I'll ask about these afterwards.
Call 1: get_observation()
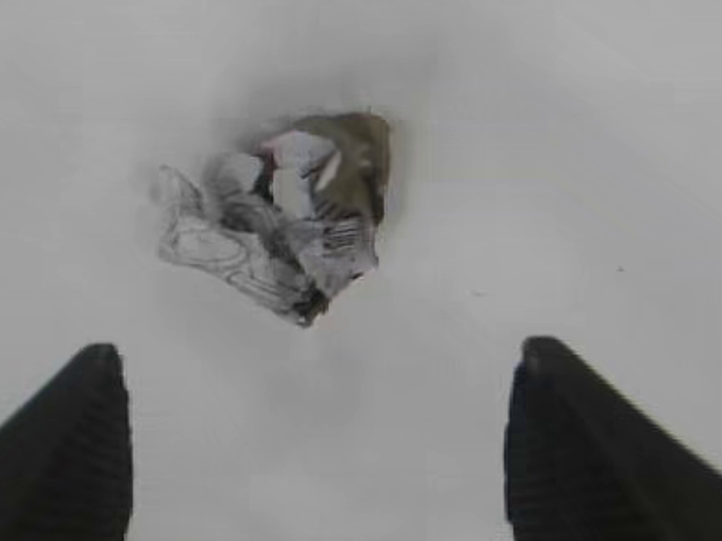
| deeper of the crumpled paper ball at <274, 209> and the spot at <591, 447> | The crumpled paper ball at <274, 209>. |
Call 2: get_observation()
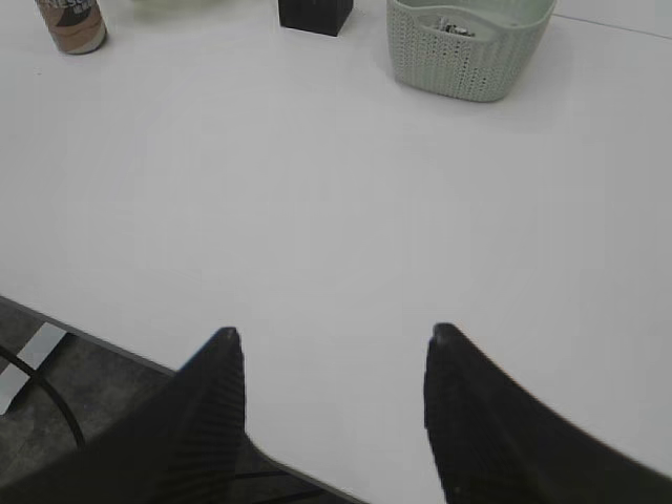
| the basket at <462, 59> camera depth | 48.6 cm. |
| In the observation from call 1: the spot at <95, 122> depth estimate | 19.4 cm. |
